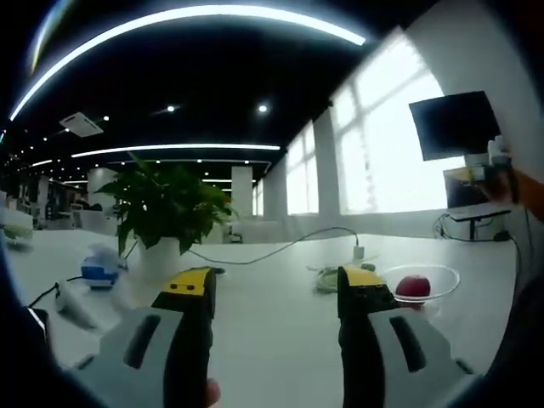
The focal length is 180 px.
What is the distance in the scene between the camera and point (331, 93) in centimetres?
252.0

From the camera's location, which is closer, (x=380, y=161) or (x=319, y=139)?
(x=380, y=161)

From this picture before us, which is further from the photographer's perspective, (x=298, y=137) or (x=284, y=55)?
(x=298, y=137)

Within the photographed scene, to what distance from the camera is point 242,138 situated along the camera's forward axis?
13.572 feet

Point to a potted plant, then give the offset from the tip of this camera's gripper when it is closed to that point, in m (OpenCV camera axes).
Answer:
(166, 208), offset (-0.234, -0.020, 0.204)

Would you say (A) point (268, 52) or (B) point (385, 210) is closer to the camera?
(B) point (385, 210)

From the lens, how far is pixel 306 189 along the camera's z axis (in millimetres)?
3572

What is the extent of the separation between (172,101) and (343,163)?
3.11 m

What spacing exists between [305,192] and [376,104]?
2269 mm

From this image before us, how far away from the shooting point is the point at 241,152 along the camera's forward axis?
4976 mm

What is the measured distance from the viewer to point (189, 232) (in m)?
0.38

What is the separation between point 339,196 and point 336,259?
1.88 meters

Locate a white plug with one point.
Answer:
(361, 252)

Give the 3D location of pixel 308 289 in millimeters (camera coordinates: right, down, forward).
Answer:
(72, 228, 383)

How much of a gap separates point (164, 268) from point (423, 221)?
1659 mm

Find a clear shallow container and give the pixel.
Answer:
[442, 276]

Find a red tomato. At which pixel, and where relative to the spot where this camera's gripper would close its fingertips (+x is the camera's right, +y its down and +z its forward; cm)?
(414, 286), offset (23.0, 10.4, 8.0)

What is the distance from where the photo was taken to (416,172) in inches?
47.75

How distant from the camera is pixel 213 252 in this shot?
792 millimetres

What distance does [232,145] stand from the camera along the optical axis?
4.14 meters

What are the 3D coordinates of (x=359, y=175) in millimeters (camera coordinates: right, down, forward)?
(988, -224, 1998)

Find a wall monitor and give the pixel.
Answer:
(455, 126)
